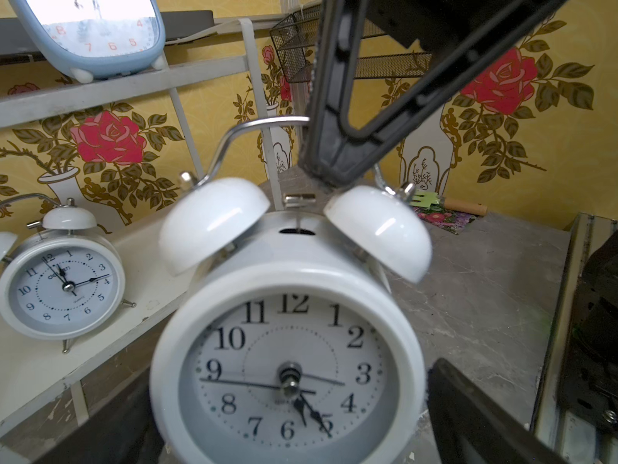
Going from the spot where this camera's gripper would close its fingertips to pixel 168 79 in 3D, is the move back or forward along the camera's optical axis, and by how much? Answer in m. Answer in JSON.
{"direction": "forward", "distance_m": 0.089}

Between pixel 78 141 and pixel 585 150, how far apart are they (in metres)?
0.968

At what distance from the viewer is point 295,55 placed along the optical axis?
2.529ft

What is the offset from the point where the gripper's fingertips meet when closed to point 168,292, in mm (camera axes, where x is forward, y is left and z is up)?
(154, 135, -8)

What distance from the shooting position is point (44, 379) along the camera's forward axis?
19.2cm

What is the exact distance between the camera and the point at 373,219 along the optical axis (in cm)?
6.7

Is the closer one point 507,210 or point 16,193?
point 16,193

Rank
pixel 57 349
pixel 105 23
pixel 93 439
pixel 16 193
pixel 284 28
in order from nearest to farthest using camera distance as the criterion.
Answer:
pixel 93 439 < pixel 105 23 < pixel 57 349 < pixel 16 193 < pixel 284 28

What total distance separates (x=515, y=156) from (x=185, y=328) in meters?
0.703

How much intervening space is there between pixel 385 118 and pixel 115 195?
68.1 cm

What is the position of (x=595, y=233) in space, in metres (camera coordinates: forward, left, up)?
(0.483, -0.505, -0.003)

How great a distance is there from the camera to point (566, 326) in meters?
0.357

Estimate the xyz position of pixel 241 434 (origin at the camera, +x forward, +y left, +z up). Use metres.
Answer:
(0.076, 0.020, -0.055)

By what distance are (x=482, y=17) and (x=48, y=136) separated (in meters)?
0.675

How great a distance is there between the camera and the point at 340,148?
0.231 ft

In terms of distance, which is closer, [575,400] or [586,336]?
[575,400]

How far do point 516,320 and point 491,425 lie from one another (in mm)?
391

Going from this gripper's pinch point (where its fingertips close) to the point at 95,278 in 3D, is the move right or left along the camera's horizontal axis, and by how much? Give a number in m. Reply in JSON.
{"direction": "left", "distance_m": 0.172}

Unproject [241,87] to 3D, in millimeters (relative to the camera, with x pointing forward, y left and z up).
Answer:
(718, 194, 385)

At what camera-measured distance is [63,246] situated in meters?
0.184

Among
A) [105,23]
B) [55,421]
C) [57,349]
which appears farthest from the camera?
[55,421]

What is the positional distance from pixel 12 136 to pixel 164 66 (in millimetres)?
442

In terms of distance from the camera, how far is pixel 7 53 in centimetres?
29.5

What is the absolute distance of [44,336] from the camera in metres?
0.184

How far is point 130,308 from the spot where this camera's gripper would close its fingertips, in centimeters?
21.8

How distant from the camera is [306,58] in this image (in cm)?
78.9

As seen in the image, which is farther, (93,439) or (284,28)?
(284,28)
